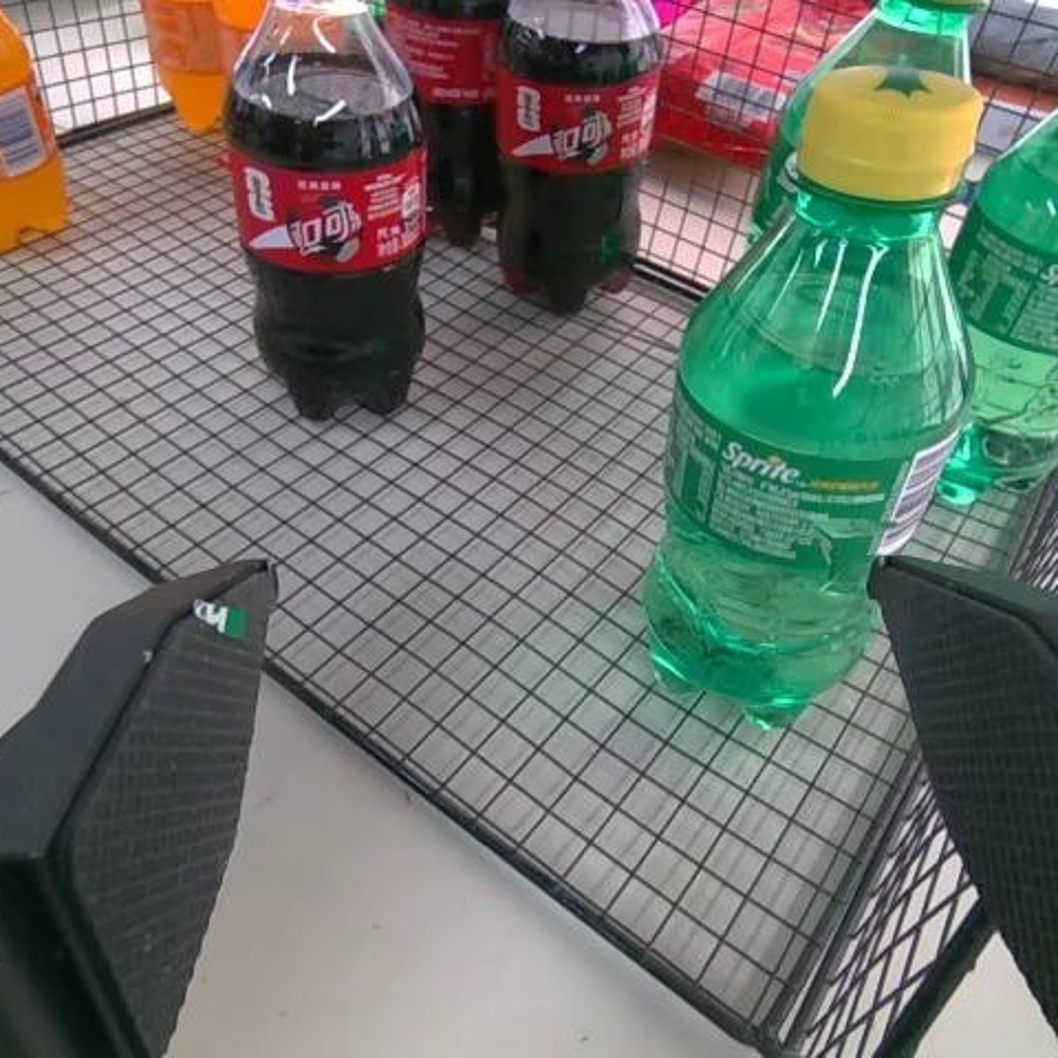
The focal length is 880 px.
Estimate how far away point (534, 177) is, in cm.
32.9
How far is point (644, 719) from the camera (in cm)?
24.9
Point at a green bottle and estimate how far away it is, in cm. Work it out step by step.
Pixel: (812, 422)
Edges: (686, 327), (952, 444)
Size in pixels = sqrt((952 - 686)**2 + (444 - 327)**2) = 291 px
Real size ~ 5.9 cm
Depth = focal length * real size / size in pixels = 880 * 5.9 / 291 = 17.8 cm
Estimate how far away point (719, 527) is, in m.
0.194
